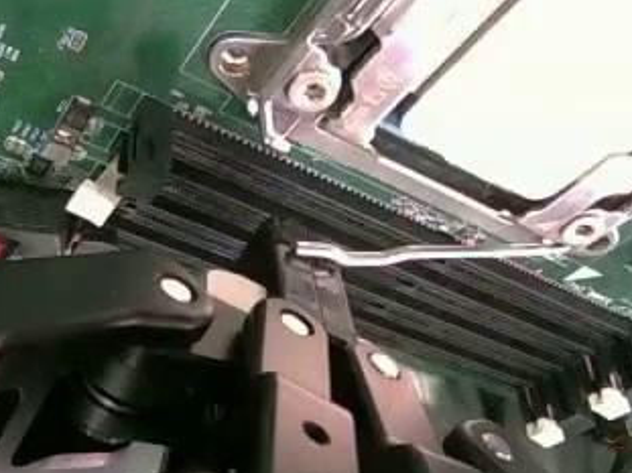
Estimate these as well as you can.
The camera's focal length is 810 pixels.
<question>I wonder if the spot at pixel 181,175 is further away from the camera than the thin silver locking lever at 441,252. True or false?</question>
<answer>false</answer>
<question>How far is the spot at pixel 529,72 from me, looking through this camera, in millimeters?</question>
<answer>about 137 mm</answer>
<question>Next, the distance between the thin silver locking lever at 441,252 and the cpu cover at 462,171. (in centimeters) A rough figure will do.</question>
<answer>about 3 cm</answer>
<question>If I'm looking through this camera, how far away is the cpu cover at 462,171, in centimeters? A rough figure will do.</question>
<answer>about 16 cm</answer>
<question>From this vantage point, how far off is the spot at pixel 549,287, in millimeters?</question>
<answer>about 196 mm</answer>
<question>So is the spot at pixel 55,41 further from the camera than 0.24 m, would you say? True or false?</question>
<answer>false</answer>
